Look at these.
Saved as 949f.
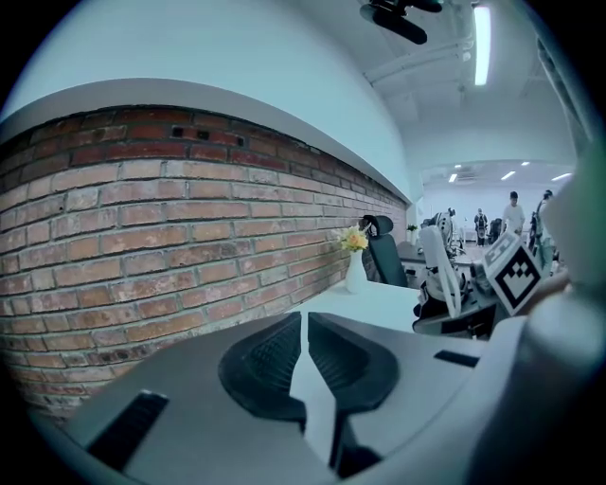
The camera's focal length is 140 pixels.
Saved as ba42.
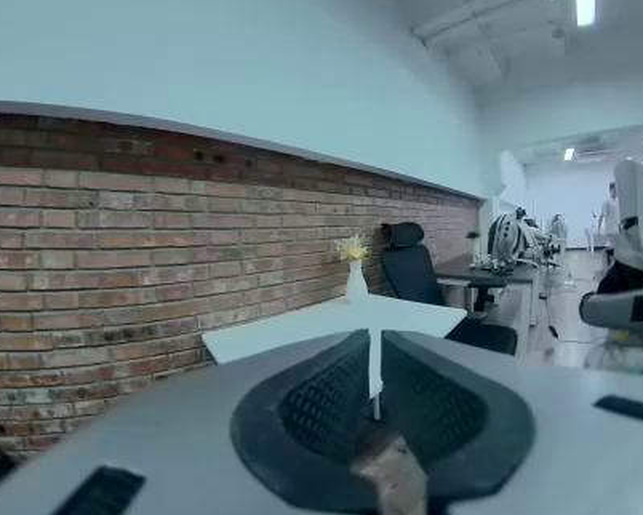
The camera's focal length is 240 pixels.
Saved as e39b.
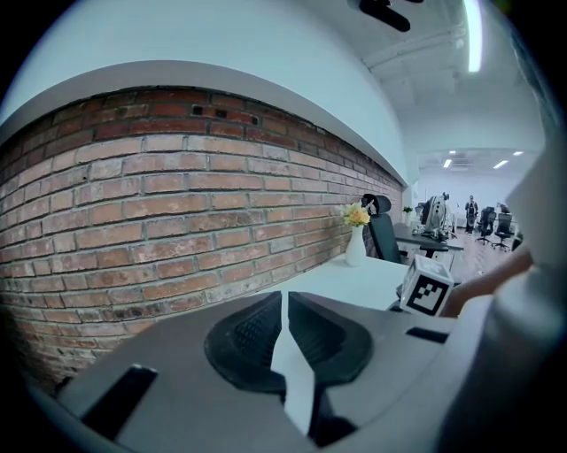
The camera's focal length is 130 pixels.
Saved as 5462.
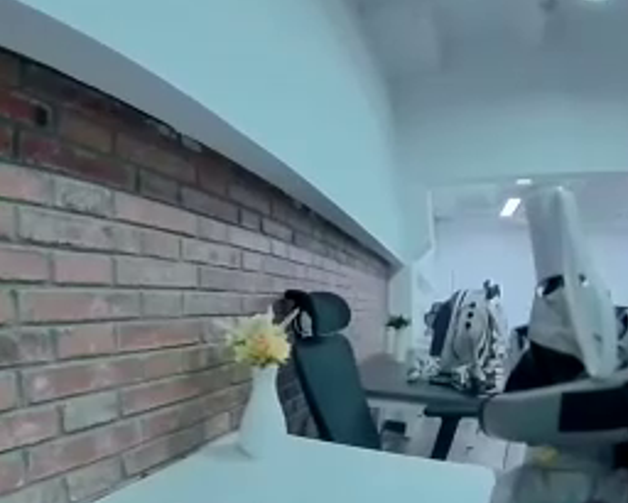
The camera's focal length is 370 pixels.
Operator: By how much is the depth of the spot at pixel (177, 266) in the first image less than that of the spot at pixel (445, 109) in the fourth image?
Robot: 314.1 centimetres.
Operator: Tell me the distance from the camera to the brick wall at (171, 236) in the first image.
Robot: Around 28.7 centimetres.
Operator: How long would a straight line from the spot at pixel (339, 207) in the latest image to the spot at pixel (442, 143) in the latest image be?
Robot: Around 239.6 centimetres.
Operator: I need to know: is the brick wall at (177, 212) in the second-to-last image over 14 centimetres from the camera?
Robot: Yes.
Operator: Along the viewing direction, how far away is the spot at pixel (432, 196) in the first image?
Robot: Around 400.6 centimetres.
